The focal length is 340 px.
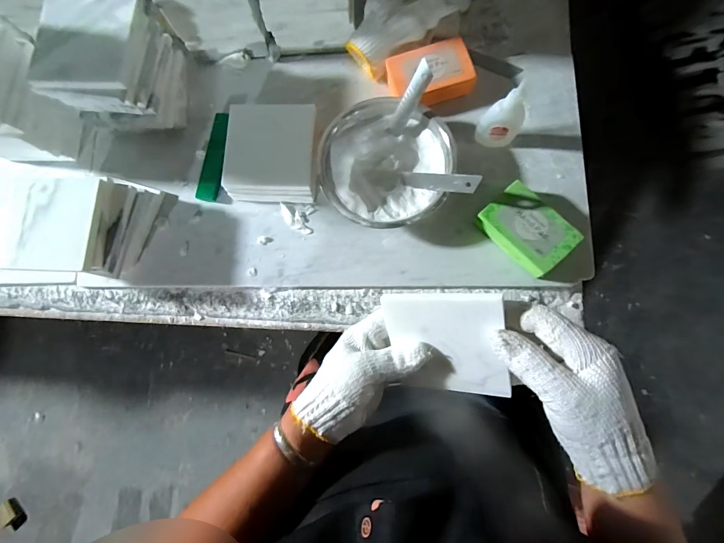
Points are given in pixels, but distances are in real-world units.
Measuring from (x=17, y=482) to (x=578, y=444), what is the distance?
166.2 cm

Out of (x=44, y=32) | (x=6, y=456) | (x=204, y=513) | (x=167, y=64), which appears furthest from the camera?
(x=6, y=456)

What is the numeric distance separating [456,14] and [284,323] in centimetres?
43.5

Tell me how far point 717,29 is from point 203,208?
152.0 centimetres

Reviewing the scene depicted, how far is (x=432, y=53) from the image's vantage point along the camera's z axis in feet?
1.315

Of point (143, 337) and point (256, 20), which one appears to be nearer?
point (256, 20)

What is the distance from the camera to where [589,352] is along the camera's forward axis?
0.248m

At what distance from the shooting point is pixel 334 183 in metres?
0.380

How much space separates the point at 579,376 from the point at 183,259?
420mm

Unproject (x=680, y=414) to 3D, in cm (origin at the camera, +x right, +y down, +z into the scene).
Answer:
(99.2, 44.9, 109.4)

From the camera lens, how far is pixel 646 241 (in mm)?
1177

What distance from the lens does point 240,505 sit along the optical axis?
0.288m

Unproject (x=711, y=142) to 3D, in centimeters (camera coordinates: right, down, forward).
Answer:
(105.7, -39.0, 106.8)

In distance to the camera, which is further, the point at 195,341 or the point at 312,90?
the point at 195,341

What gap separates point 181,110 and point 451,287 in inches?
15.70

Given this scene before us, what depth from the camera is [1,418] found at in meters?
1.151

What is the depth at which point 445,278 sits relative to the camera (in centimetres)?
39.7

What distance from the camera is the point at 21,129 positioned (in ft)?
1.180

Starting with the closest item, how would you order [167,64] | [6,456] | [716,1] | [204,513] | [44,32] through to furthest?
[204,513] → [44,32] → [167,64] → [716,1] → [6,456]

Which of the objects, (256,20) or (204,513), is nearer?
(204,513)

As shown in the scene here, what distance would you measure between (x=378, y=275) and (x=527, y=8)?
1.323 ft

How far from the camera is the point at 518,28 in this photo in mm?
456

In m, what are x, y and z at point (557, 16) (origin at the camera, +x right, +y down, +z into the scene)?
(0.249, -0.325, 0.446)
